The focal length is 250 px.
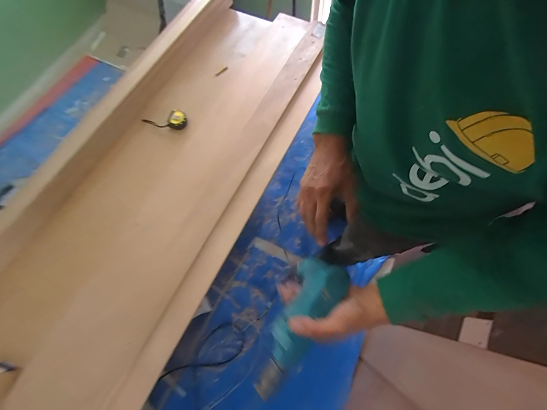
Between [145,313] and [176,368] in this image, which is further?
[176,368]

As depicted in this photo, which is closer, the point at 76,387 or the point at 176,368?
the point at 76,387

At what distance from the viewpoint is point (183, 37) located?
104.9 centimetres

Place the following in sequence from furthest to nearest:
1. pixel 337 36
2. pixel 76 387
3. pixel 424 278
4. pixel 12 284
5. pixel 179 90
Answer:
pixel 179 90 → pixel 12 284 → pixel 76 387 → pixel 337 36 → pixel 424 278

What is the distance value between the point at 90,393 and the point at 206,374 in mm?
675

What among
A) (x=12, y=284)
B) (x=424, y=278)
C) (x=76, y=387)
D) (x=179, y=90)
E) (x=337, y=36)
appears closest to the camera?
(x=424, y=278)

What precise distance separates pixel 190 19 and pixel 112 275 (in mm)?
1069

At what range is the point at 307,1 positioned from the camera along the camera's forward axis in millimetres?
1648

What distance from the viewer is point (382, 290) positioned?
39.0 cm

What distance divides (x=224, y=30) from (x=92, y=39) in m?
1.551

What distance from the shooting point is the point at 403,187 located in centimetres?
37.8

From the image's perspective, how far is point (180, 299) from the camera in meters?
0.736

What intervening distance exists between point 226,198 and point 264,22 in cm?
88.9

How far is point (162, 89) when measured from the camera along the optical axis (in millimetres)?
1010

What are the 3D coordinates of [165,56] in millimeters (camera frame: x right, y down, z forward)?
(-449, -618, 1028)

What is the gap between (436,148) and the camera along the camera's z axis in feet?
0.817

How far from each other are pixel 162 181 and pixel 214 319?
2.683 feet

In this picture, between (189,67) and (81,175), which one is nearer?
(81,175)

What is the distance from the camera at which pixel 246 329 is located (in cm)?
128.1

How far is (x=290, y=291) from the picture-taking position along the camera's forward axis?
0.444 metres

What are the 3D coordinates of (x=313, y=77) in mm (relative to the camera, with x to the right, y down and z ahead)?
(160, -514, 997)

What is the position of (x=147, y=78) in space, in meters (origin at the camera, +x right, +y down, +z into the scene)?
(-0.506, -0.507, 0.994)

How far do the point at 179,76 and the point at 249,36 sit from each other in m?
0.374
